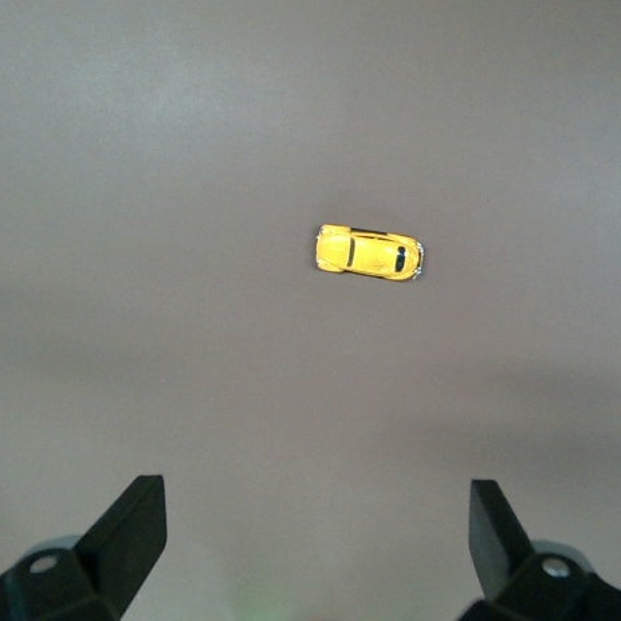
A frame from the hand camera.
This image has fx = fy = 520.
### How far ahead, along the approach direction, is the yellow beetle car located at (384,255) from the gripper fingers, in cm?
36.0

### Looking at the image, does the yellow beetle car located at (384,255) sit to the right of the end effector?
yes

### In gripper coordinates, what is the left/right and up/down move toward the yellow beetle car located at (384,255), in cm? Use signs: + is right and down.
(4.2, -6.4)

